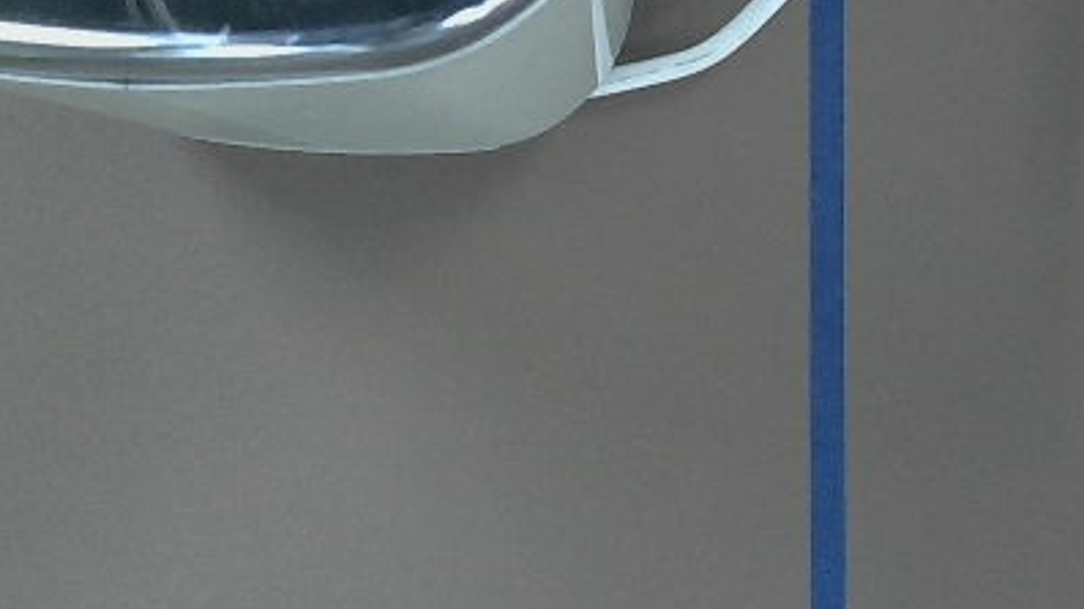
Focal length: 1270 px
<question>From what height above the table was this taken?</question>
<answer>The camera is at 36.5 centimeters.</answer>
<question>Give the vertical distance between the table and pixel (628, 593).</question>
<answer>Its height is 0.0 centimeters.</answer>
